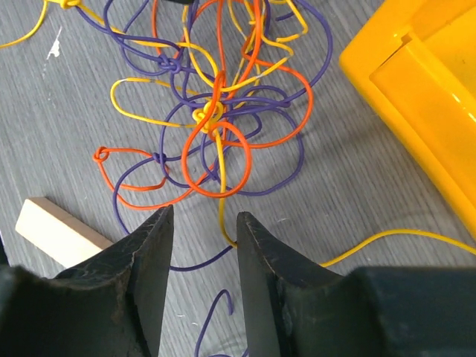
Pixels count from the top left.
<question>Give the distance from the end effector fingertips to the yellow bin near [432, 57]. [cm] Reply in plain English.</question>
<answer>The gap is 10.6 cm.</answer>
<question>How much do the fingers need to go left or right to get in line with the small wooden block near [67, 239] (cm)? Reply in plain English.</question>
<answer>8.5 cm to the left.</answer>
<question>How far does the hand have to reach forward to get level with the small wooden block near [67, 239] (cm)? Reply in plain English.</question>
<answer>Approximately 1.4 cm.</answer>
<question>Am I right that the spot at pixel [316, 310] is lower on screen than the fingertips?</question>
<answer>Yes.</answer>
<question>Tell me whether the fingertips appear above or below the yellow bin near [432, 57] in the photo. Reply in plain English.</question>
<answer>The fingertips appear below the yellow bin near [432, 57] in the photo.</answer>
